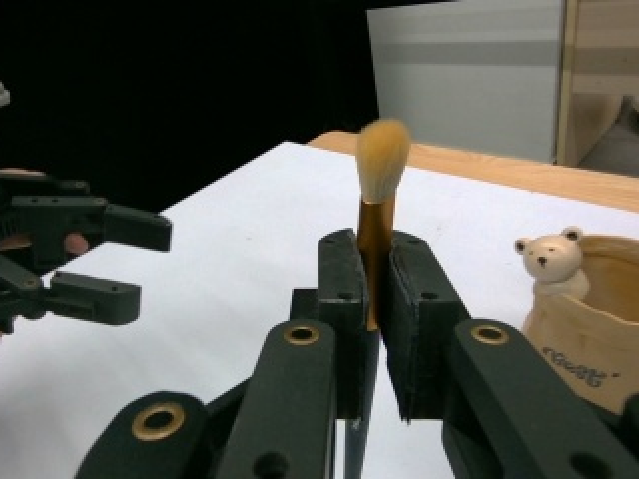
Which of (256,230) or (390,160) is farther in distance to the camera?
(256,230)

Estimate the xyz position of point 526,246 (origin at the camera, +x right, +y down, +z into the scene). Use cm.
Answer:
(11.1, 0.4, 22.9)

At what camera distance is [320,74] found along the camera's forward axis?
61.53 inches

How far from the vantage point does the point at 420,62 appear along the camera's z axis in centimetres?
158.4

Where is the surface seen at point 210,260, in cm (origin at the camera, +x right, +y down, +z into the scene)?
(-11.7, 2.3, 47.3)

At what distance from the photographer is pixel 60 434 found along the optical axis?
324 mm

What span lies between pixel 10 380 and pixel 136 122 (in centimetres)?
92.5

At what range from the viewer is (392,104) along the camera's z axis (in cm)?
177.5

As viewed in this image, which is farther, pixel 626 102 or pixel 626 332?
pixel 626 102

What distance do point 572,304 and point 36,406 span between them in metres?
0.39

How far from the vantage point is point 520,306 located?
32.0 cm

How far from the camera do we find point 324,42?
5.023 feet

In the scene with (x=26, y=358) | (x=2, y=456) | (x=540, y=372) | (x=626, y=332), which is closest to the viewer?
(x=540, y=372)

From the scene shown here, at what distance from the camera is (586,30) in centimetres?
120.1

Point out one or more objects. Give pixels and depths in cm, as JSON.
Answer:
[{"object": "makeup brush", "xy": [378, 212], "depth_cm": 9.4}]

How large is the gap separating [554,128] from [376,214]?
61.22 inches

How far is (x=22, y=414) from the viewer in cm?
35.0

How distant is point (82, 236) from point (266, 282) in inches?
7.14
